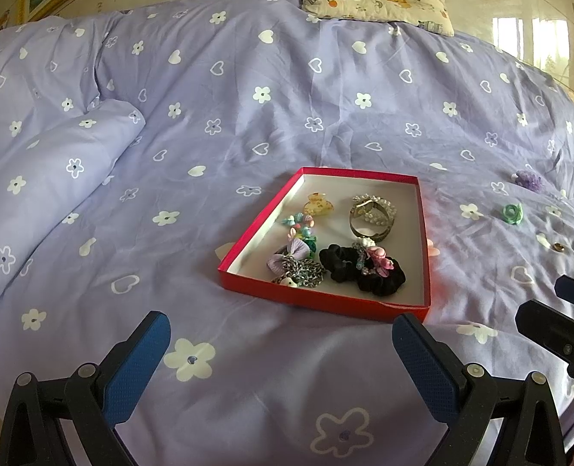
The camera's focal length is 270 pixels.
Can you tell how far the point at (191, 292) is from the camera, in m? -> 0.263 m
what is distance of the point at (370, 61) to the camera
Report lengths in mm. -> 539 mm
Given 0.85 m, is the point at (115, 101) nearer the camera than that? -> yes
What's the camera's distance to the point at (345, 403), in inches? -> 5.8 in
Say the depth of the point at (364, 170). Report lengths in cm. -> 44.1 cm
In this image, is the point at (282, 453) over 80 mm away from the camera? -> yes
